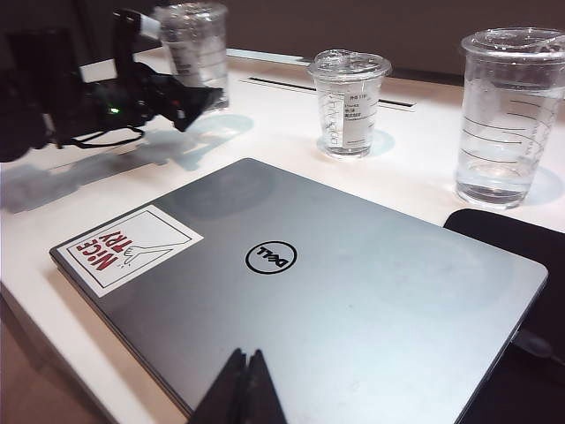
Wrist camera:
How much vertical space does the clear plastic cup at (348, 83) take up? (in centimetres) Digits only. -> 11.1
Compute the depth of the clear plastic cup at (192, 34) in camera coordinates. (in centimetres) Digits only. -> 46.0
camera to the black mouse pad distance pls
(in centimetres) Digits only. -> 22.1
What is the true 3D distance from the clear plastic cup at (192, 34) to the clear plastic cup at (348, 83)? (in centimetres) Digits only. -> 18.7
